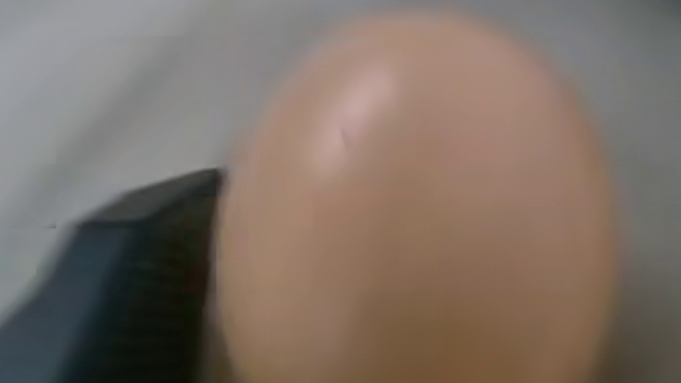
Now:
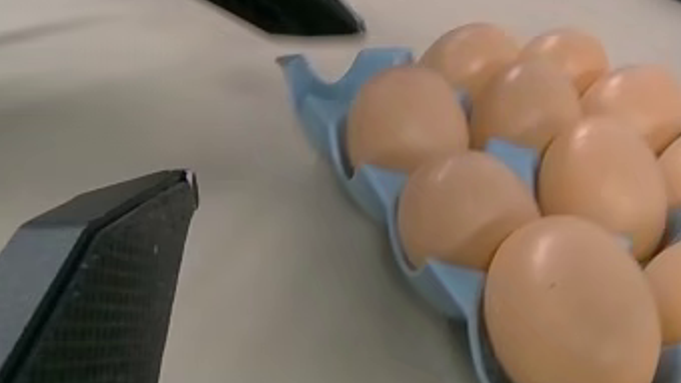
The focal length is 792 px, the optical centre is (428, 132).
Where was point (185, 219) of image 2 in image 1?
on the gripper
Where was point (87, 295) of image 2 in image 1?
on the gripper
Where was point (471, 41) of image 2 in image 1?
out of view
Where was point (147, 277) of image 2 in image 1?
on the gripper
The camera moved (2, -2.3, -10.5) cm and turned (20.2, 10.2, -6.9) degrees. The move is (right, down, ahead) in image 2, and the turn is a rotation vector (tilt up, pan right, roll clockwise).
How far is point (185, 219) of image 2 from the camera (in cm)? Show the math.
Match in image 1: it moves with the camera, so can't triangulate
Estimated depth ≈ 9.5 cm
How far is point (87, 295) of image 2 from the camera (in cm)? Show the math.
Match in image 1: it moves with the camera, so can't triangulate
Estimated depth ≈ 7.1 cm
